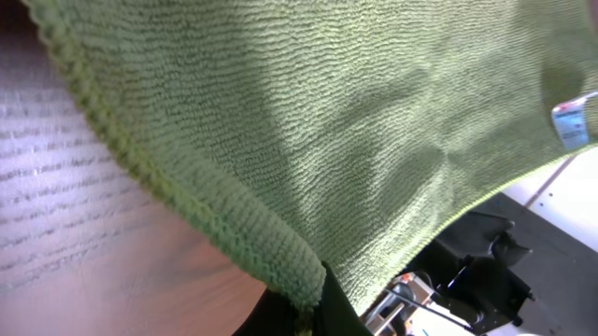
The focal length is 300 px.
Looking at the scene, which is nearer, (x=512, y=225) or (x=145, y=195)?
(x=145, y=195)

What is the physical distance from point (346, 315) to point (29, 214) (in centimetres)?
9.6

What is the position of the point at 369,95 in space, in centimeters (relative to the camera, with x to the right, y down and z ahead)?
(3.1, -3.3, 13.6)

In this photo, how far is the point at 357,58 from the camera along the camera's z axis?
130 millimetres

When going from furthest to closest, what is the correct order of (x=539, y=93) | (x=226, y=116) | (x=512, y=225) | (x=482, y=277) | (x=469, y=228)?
(x=469, y=228) > (x=512, y=225) > (x=482, y=277) > (x=539, y=93) > (x=226, y=116)

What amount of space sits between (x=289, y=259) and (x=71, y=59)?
0.235 ft

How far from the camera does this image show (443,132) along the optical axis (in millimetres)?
174

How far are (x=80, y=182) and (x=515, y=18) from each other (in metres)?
0.282

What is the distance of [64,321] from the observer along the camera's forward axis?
126mm

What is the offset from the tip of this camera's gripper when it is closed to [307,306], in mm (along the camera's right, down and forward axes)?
(3, 0, -22)

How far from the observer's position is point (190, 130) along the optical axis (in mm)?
90

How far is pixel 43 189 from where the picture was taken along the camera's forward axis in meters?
0.088

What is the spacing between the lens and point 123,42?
76 millimetres

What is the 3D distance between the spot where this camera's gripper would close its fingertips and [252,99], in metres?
0.059

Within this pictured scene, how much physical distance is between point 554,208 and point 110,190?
3.704 metres

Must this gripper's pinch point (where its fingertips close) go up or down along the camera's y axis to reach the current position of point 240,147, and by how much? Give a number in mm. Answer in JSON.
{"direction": "up", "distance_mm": 40}

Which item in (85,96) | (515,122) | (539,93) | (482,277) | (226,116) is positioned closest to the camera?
(85,96)

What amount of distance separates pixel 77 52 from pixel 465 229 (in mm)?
2088

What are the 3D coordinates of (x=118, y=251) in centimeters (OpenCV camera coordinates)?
(-7.5, 3.4, 12.3)

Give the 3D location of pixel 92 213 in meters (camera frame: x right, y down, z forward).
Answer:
(-0.072, 0.016, 0.104)

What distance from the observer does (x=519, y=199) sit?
10.037 feet

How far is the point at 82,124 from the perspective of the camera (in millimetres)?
85

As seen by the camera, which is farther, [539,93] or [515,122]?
[539,93]

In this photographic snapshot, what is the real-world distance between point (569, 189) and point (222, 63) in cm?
362.1

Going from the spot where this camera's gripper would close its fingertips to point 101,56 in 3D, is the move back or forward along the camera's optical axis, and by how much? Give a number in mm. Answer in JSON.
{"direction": "back", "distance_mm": 22}

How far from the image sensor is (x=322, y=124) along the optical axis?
121 millimetres

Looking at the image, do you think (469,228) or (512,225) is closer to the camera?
(512,225)
